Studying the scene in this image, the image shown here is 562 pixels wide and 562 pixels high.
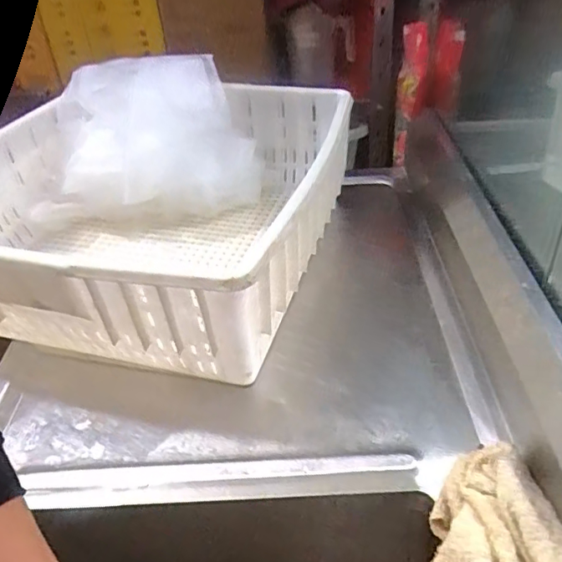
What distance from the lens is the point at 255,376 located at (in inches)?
22.58

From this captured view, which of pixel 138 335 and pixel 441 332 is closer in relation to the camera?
pixel 138 335

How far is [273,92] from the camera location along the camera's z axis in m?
0.807

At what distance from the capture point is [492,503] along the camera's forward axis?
40.6cm

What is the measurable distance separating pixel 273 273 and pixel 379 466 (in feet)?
0.665

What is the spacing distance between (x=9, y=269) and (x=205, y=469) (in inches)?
10.67

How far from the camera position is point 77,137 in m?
0.832

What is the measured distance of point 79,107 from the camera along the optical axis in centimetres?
81.8

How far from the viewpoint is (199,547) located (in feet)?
1.717

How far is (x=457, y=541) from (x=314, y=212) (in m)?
0.382

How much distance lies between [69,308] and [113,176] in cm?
38.9

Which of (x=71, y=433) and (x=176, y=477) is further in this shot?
(x=71, y=433)

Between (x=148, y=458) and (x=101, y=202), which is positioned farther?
(x=101, y=202)

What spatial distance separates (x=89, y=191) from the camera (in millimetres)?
842

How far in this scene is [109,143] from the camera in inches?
33.14

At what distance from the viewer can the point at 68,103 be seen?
0.814 m

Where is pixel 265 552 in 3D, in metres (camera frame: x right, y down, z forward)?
(-0.016, 0.281, 0.547)

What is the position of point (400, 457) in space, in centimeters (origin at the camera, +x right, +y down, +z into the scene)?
(10.8, 15.9, 47.7)

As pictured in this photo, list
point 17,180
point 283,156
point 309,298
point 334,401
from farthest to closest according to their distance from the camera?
point 283,156 > point 17,180 > point 309,298 > point 334,401

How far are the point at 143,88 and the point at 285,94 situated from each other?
23.0 centimetres

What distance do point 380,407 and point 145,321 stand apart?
253 mm

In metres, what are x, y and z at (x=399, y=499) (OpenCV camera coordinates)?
(0.106, 0.196, 0.473)

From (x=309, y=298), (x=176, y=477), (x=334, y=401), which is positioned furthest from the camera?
(x=309, y=298)
